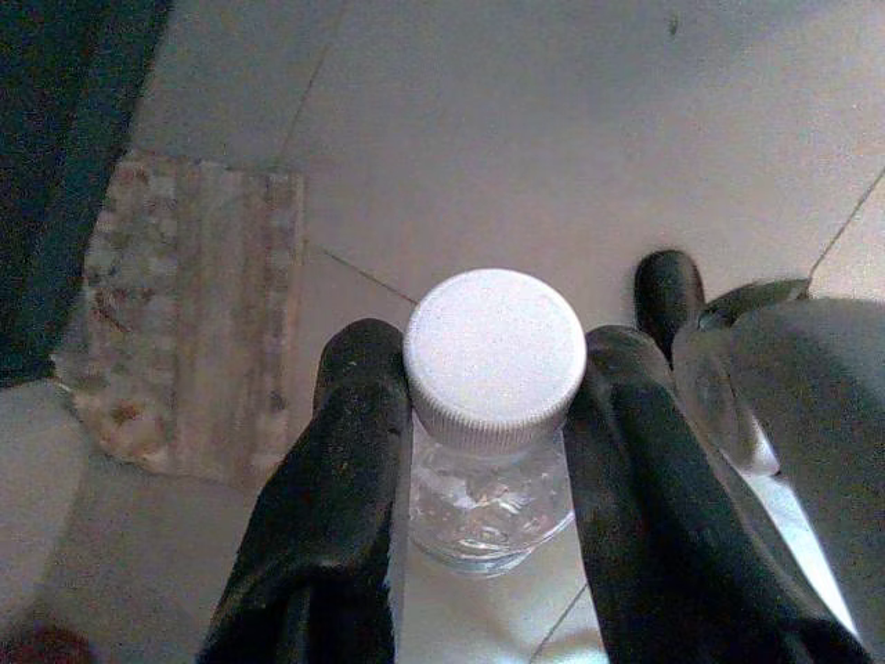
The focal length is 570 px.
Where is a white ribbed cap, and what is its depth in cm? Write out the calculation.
Pixel: (495, 352)
Edge pixels: (479, 269), (513, 452)
Span in the image = √((513 - 479)² + (452 - 269)²) = 186 px
Physical span ≈ 3.0 cm
Distance from the camera = focal length × physical span / span in the image = 570 × 3.0 / 186 = 9.2 cm
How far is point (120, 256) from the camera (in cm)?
75.5
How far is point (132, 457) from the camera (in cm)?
80.2
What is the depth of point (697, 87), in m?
0.592
